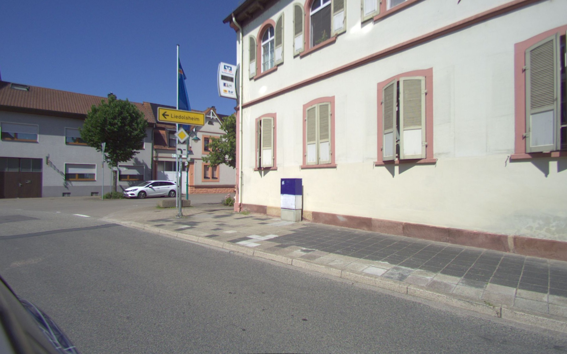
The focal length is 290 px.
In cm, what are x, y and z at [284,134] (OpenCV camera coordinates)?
(20, -143, 1052)

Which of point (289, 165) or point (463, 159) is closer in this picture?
point (463, 159)

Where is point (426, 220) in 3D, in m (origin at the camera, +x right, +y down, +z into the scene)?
(3.30, 0.98, 6.59)

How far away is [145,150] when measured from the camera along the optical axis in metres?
29.2

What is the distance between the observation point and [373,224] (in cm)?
765

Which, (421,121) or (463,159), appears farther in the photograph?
(421,121)

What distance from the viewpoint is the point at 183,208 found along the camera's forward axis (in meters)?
15.8

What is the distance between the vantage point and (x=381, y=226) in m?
7.48

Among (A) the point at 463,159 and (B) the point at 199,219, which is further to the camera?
(B) the point at 199,219

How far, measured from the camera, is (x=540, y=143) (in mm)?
5043

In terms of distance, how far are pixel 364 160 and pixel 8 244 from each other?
9.19m

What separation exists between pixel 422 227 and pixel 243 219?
235 inches

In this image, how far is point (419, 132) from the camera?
6.66 meters

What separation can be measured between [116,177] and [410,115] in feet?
79.4

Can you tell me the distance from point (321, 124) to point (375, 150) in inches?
82.9

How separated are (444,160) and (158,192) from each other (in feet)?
75.8

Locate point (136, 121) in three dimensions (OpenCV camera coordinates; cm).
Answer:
(-1199, -448, 2475)

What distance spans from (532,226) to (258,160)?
8.45m

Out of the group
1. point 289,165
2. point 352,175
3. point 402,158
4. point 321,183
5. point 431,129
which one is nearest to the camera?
point 431,129

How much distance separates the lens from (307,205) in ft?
31.5

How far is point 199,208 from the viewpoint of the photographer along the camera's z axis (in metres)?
15.7

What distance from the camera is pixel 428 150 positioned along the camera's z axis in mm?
6565

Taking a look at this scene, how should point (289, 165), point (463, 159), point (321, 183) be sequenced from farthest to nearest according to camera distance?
point (289, 165) > point (321, 183) > point (463, 159)
